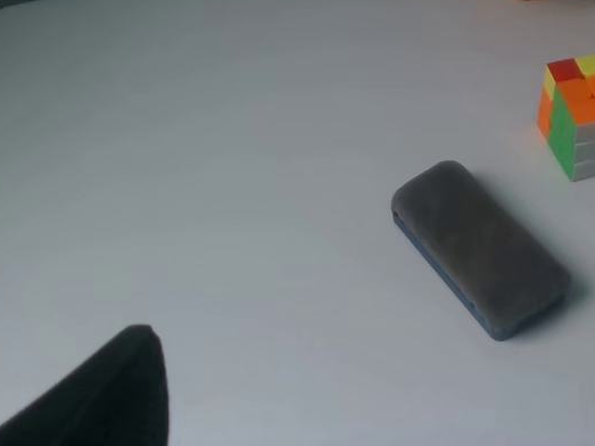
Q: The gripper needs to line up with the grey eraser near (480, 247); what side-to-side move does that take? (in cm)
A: right: 7.1
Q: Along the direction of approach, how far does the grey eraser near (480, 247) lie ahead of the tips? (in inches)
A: 10.0
